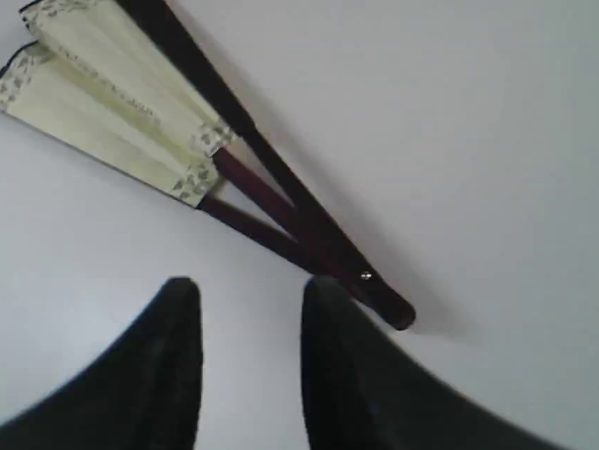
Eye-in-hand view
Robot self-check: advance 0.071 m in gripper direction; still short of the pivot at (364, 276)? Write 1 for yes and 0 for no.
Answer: 1
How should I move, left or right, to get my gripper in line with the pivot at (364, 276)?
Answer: Right.
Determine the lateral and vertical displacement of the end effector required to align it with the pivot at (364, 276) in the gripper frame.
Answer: 0.055 m right, 0.079 m down.
